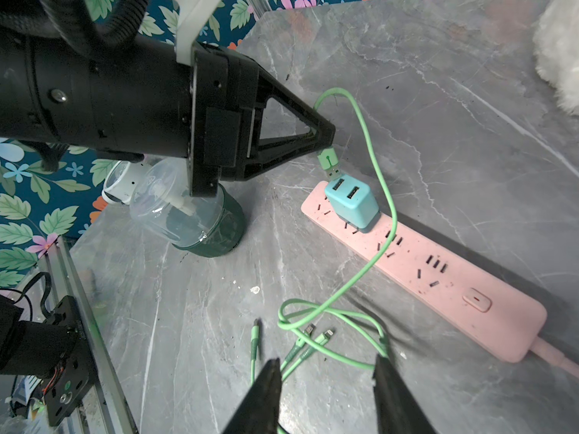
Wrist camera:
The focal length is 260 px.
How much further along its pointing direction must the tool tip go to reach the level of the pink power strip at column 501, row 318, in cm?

Around 7.1 centimeters

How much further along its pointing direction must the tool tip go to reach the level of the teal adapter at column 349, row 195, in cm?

Around 14.5 centimeters

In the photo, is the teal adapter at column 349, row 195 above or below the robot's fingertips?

Above

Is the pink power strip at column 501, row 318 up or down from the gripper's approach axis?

Down

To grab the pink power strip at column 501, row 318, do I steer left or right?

Right

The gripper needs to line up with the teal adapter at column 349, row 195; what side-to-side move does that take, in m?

Right: 0.025 meters

